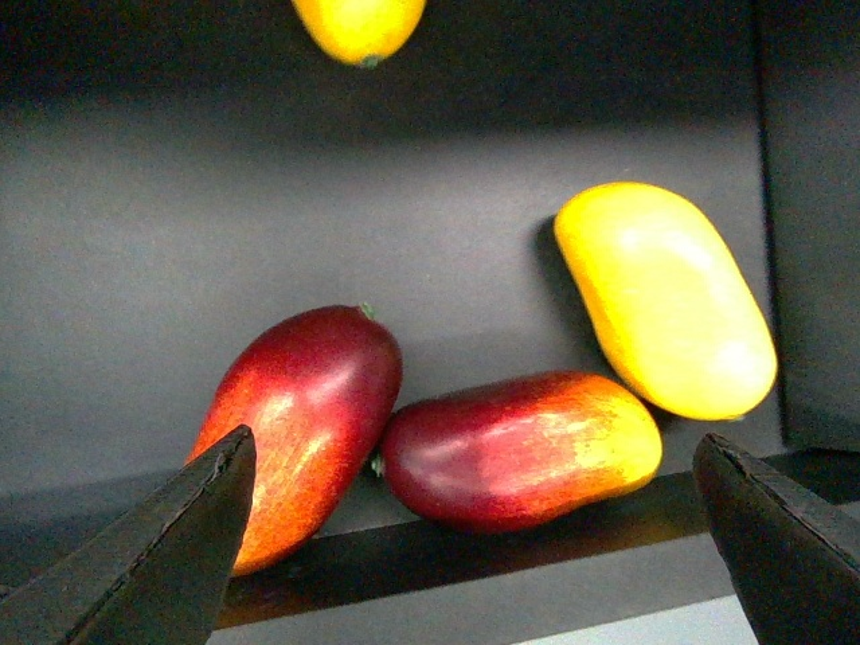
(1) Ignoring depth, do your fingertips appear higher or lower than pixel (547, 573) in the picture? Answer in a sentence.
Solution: The fingertips are higher in the picture.
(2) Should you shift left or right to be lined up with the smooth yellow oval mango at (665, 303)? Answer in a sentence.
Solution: Relative to the end effector, the smooth yellow oval mango at (665, 303) falls on the right.
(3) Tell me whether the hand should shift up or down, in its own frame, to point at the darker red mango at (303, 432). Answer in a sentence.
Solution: For pointing at the darker red mango at (303, 432), the required vertical shift in the gripper's frame is down.
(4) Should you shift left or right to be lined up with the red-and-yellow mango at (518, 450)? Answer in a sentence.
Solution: Relative to the end effector, the red-and-yellow mango at (518, 450) falls on the right.
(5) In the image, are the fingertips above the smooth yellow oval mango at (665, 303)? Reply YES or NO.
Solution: NO.
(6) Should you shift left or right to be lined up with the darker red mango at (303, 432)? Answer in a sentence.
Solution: Relative to the end effector, the darker red mango at (303, 432) falls on the left.
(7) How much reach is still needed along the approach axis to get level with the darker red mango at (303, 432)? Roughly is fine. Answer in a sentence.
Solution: The gripper's remaining advance to be level with the darker red mango at (303, 432) is 3 inches.
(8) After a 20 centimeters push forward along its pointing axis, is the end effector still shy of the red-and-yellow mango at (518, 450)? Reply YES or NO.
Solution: NO
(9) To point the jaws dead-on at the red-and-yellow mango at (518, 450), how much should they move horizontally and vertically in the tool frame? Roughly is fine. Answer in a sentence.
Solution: The alignment correction needed for the red-and-yellow mango at (518, 450) in the gripper frame is 1 inch right and 3 inches down.
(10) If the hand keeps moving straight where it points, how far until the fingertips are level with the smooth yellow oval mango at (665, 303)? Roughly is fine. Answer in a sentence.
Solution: The remaining forward travel before the fingers are even with the smooth yellow oval mango at (665, 303) is 5 inches.
